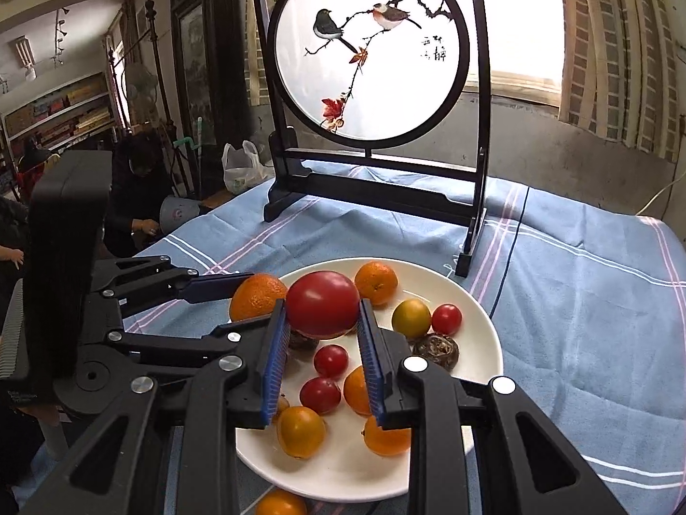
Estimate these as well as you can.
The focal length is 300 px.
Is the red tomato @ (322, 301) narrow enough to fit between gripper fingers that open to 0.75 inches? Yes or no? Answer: No
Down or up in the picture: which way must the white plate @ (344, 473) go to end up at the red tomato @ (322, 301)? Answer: Up
